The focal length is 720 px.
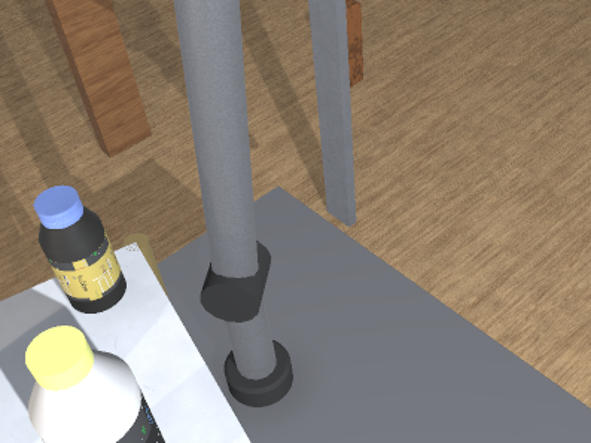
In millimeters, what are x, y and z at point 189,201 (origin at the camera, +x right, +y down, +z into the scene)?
(-348, -65, 2368)

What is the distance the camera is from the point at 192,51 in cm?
48.5

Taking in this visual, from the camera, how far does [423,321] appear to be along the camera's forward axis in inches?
33.02

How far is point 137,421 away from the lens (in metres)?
0.38

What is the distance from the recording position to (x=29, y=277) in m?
2.19

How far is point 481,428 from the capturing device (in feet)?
2.41

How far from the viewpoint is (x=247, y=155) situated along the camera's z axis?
56.3cm

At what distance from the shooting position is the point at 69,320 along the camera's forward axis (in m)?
0.54

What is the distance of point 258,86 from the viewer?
280.6 centimetres

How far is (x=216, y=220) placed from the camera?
1.957ft
